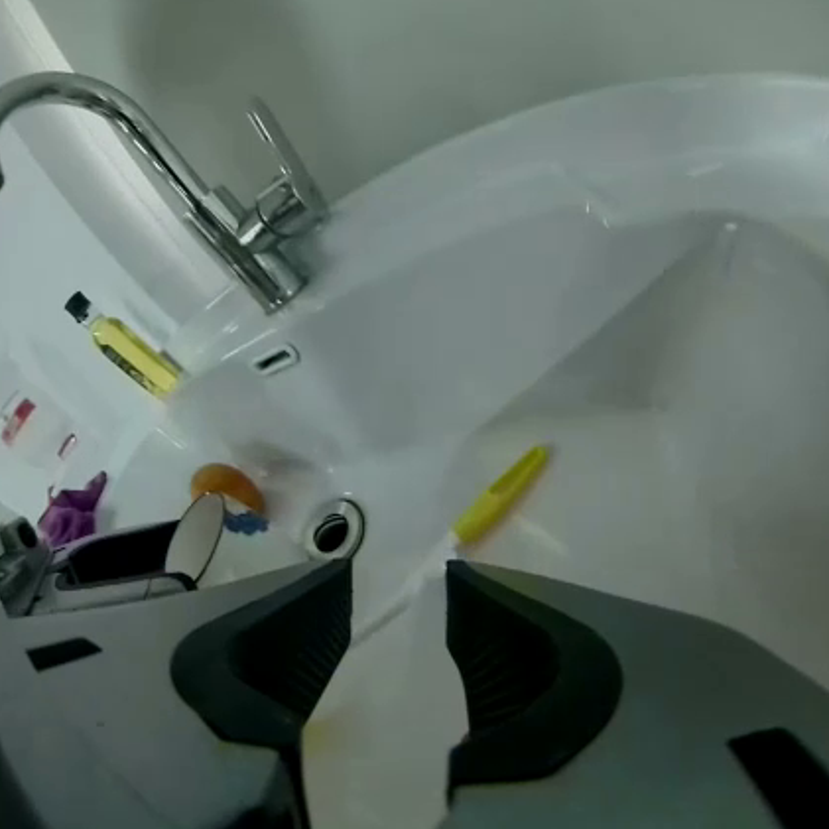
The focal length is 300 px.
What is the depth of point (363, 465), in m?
0.25
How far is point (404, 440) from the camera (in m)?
0.22
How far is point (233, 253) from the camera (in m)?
0.19
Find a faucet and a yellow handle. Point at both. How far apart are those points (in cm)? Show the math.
Faucet: at (247, 239), depth ≈ 18.4 cm
Yellow handle: at (497, 501), depth ≈ 17.8 cm
Offset across the image ≈ 25.3 cm
Depth offset = 18.4 - 17.8 = 0.6 cm
Straight-line distance = √(offset across the image² + depth offset²) = √(25.3² + 0.6²) = 25.3 cm
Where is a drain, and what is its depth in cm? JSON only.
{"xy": [335, 532], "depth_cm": 23.2}
